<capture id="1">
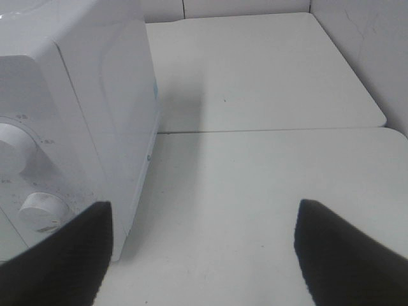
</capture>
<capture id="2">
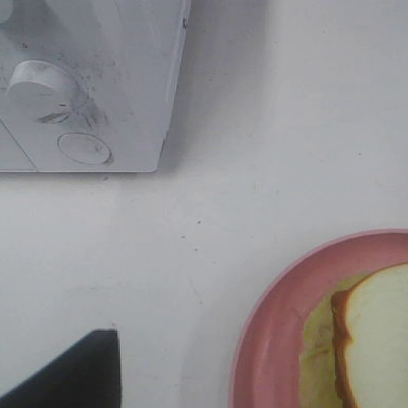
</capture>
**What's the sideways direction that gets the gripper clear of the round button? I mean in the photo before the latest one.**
Right

